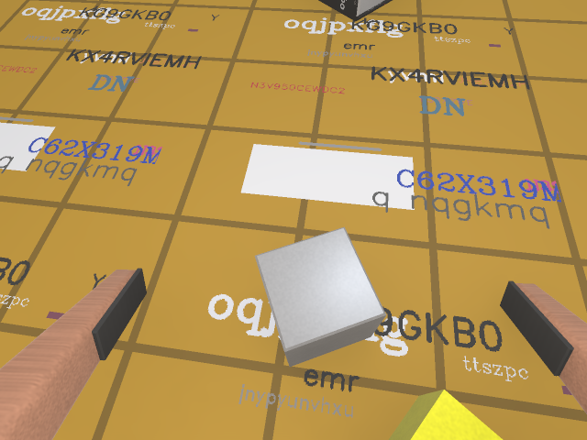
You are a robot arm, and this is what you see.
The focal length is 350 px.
(1) What's the length of the vector from the cube near (x=319, y=295) to the surface at (x=50, y=258)? I need it in centimetres.
Solution: 9.8 cm
(2) How far is the surface at (x=50, y=258) from me, looking through this camera? I need it in centimetres.
Solution: 12.3 cm
(3) Compare the surface at (x=174, y=178) with the cube near (x=319, y=295): which one is closer to the camera?
Solution: the cube near (x=319, y=295)
(4) Say the depth of the surface at (x=499, y=151). I need it in centimetres.
Solution: 13.9 cm
